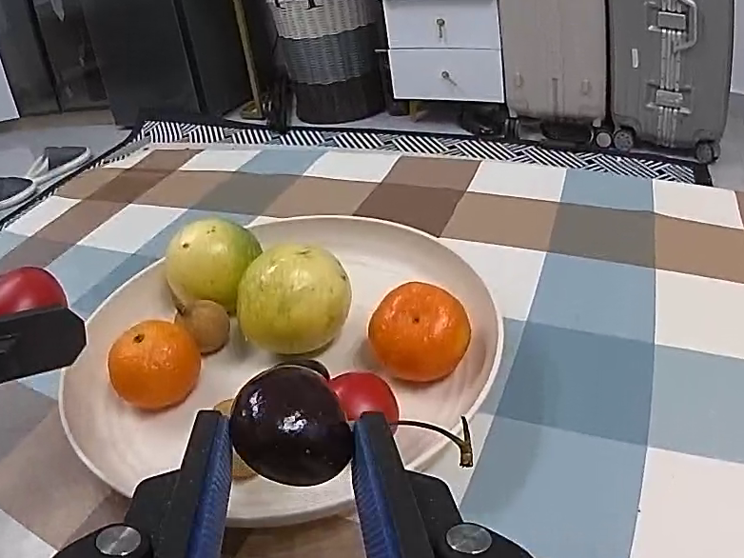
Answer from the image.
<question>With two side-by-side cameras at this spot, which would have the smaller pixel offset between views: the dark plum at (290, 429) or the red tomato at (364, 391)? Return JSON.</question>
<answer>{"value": "the red tomato"}</answer>
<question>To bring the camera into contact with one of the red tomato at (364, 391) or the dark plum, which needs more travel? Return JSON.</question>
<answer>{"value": "the red tomato"}</answer>
